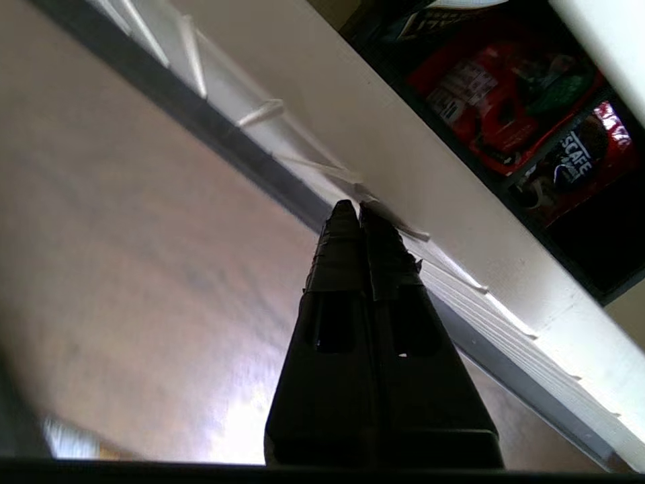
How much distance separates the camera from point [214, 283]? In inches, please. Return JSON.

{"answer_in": 20.1}

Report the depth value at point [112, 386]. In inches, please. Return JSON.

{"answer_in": 19.7}

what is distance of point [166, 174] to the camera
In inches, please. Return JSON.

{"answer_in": 18.7}

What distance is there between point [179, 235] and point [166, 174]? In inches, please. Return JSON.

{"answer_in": 2.7}

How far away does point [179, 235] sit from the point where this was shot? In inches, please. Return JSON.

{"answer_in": 19.3}

